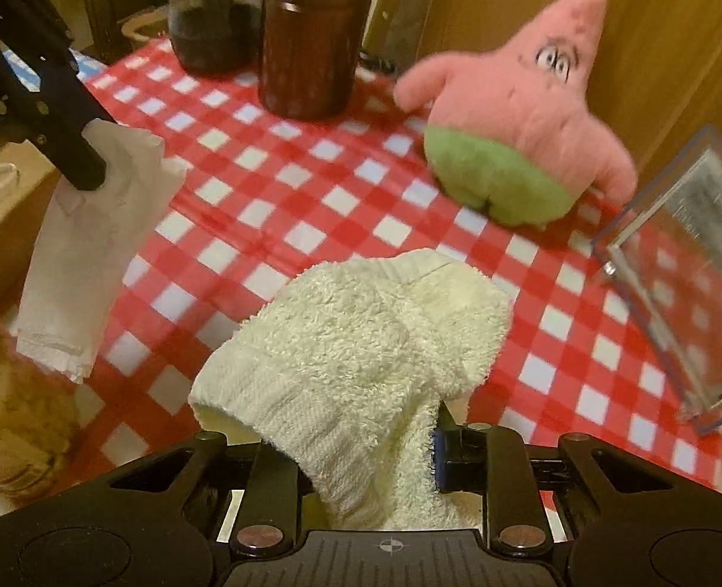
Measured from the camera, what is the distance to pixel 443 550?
5.2 centimetres

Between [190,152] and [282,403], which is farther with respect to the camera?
[190,152]

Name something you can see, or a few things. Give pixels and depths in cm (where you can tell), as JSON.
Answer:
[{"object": "cream terry towel", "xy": [356, 347], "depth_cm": 10.8}, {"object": "tissue", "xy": [92, 245], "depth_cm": 18.4}, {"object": "dark glass jar", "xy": [212, 5]}, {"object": "checked tablecloth", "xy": [272, 197], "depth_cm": 40.3}]

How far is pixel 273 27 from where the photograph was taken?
1.321ft

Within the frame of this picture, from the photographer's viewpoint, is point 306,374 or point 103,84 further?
point 103,84

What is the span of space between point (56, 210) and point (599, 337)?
41.0cm

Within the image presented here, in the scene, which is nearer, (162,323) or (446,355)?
(446,355)

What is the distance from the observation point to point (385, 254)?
380 mm

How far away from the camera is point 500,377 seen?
1.076 feet

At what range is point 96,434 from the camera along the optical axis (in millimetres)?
264

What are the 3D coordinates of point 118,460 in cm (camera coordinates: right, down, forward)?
(-16.5, 11.1, 25.6)

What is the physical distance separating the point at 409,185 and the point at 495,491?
15.29 inches

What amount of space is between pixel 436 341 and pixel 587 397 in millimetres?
255

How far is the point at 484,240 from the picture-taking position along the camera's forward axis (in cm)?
40.2

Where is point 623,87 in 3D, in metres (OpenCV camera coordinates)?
(0.272, -0.219, 0.376)

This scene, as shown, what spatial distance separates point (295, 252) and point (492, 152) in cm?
18.4

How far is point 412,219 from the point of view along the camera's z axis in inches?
15.97

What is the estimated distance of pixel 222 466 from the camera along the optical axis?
8.1 centimetres
